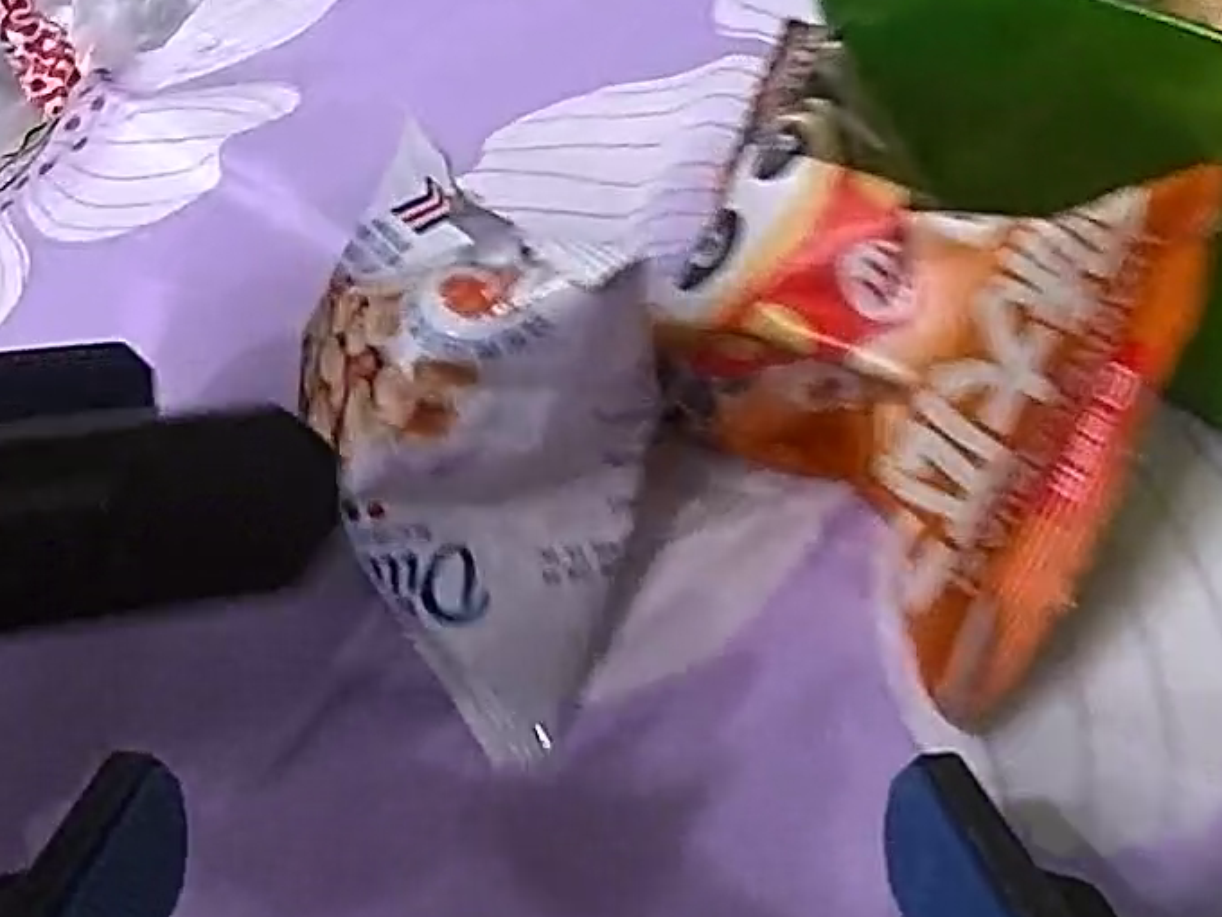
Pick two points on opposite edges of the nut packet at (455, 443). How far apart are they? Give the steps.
True size: about 5.7 cm
Opposite edges: (300, 374), (634, 524)
Apparent size = sqrt((634 - 300)^2 + (524 - 374)^2) = 366 px
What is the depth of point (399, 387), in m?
0.15
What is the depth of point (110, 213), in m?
0.30
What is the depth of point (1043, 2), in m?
0.13
